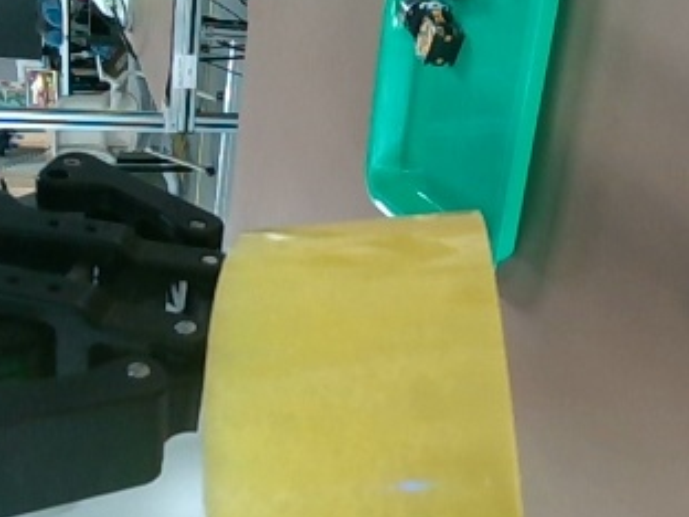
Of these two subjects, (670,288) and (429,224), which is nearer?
(429,224)

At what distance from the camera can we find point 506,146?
0.627 m

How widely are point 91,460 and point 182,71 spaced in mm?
1954

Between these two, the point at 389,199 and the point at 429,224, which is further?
the point at 389,199

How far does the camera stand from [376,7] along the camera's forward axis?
90.3cm

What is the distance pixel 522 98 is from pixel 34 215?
45.1cm

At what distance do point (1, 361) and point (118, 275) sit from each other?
0.036m

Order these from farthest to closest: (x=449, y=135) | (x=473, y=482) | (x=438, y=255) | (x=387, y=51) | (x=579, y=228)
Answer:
(x=387, y=51) → (x=449, y=135) → (x=579, y=228) → (x=438, y=255) → (x=473, y=482)

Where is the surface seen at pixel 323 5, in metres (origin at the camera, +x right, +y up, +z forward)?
(-0.023, 0.307, 1.059)

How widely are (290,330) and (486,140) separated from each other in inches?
22.69

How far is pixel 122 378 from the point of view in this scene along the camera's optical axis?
172 millimetres

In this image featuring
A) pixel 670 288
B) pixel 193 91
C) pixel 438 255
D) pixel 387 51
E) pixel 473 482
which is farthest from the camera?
pixel 193 91

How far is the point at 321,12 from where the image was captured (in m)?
1.068

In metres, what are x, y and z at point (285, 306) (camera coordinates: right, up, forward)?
(-0.009, -0.008, 0.142)

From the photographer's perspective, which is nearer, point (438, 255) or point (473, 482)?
point (473, 482)

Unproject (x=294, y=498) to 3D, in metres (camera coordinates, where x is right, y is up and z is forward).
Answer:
(-0.007, -0.035, 0.127)

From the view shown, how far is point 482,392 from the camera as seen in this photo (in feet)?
0.424

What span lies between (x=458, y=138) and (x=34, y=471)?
60.8 cm

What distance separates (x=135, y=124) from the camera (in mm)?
2104

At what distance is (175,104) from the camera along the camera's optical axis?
2.081 m

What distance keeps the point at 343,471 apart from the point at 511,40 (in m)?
0.573

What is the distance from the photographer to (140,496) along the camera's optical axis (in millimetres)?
802

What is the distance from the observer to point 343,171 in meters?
1.014
